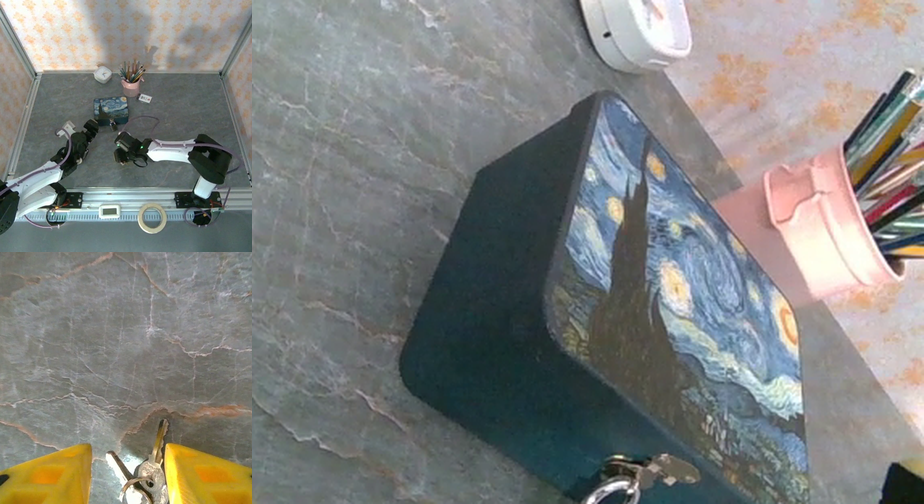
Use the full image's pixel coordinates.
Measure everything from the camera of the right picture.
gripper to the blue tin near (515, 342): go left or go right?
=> Left.
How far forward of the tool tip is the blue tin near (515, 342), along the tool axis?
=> 0.091 m.
